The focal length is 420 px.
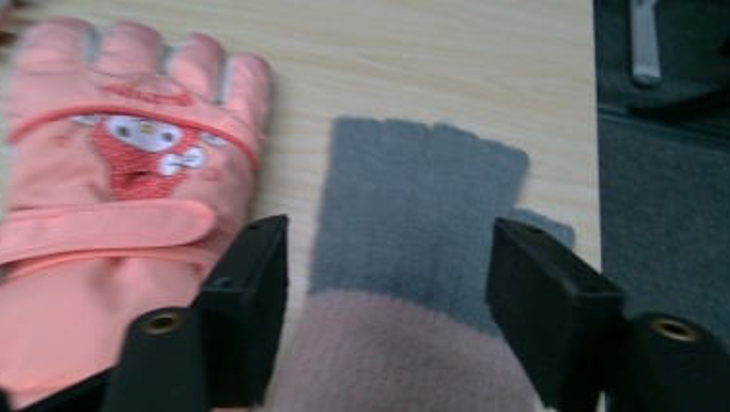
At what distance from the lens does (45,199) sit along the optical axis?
0.136m

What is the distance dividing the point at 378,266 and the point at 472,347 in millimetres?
47

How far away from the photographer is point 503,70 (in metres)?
0.247

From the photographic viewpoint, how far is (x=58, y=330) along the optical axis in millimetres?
110

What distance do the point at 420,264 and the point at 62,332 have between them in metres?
0.123

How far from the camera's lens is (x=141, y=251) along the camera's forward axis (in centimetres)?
12.8

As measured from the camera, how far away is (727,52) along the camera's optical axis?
124.1 cm

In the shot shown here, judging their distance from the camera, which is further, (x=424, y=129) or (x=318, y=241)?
(x=424, y=129)

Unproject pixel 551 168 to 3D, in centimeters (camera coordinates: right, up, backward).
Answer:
(9.1, 1.8, -20.9)

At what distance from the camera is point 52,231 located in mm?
127

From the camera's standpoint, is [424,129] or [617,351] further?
[424,129]

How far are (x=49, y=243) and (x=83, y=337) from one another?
3.5 centimetres

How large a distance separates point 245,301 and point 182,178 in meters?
0.106

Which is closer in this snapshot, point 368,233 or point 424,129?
point 368,233

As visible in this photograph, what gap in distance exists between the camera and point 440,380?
0.491 feet

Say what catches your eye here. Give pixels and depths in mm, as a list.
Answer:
- pink ski glove [104, 206]: 134 mm
- grey knit mitten [413, 274]: 169 mm

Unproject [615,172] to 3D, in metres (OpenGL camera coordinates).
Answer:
(0.599, 0.080, -1.026)

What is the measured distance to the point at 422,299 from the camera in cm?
16.4
